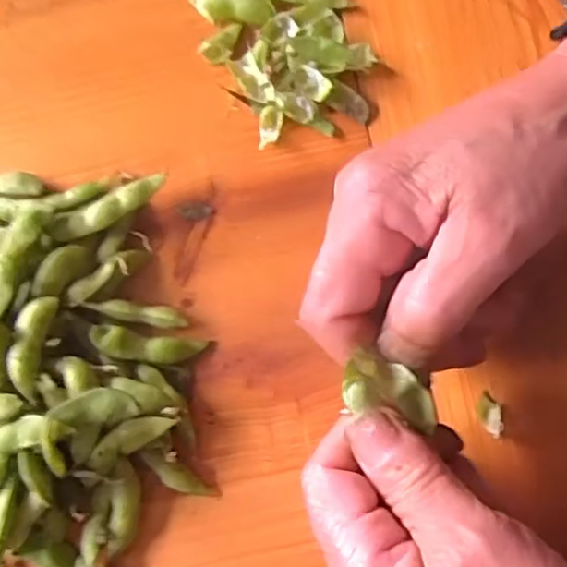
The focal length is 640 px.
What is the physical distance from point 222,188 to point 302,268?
2.20 inches

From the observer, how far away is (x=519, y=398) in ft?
0.811

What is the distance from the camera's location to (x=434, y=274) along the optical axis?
0.628 feet

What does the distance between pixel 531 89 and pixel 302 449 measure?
0.157 m

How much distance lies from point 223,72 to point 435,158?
14.9cm

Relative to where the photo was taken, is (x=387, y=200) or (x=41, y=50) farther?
(x=41, y=50)

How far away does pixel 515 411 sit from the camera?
0.806 ft

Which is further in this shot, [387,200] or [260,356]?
[260,356]

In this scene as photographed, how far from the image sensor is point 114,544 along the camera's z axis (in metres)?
0.246

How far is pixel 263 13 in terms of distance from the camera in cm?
31.8

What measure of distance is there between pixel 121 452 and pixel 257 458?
5.2 centimetres

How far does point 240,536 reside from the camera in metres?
0.245

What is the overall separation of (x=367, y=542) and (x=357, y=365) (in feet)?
0.185

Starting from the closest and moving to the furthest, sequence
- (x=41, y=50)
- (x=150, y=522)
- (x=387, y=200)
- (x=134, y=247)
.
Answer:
(x=387, y=200) → (x=150, y=522) → (x=134, y=247) → (x=41, y=50)

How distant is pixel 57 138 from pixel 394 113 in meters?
0.155

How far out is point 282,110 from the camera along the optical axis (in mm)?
299

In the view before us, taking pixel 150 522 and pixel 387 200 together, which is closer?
pixel 387 200

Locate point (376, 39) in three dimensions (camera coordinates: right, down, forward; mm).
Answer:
(46, -112, 312)

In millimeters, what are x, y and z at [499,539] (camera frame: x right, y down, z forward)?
(59, 71, 161)

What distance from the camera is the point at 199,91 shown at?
0.317m

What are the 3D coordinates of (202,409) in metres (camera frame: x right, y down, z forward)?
(-0.032, 0.054, 0.267)

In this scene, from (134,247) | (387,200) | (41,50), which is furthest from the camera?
(41,50)

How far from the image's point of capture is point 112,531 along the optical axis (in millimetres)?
245
